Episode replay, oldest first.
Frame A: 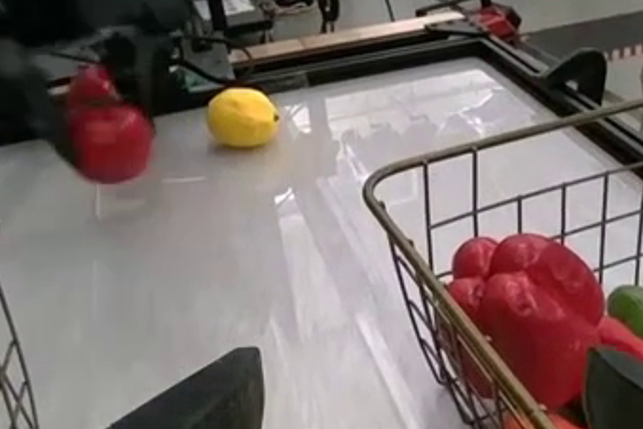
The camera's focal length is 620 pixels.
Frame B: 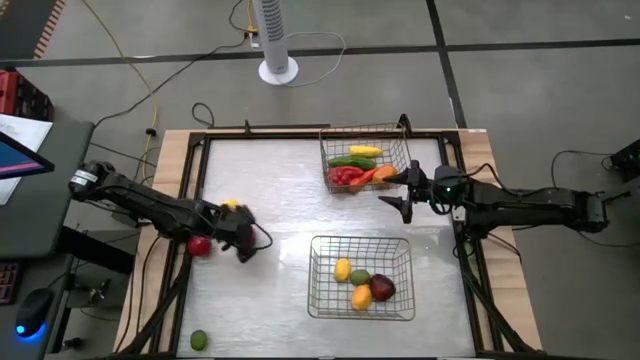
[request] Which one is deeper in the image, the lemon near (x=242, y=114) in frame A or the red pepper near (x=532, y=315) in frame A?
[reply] the lemon
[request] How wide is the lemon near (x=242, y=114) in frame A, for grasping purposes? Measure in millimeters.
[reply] 63 mm
